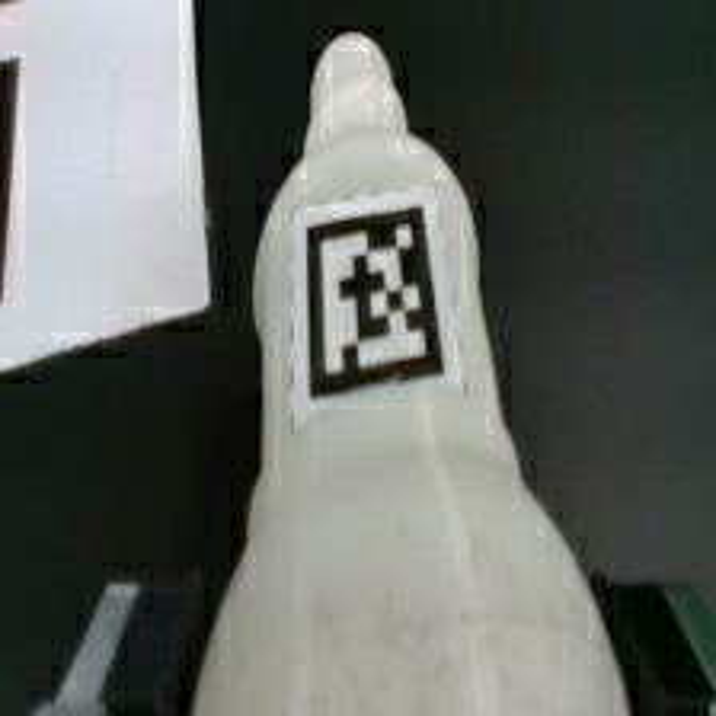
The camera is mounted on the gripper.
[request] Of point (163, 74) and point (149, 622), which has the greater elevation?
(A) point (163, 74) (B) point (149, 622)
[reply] (B) point (149, 622)
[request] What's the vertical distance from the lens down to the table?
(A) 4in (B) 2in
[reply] (A) 4in
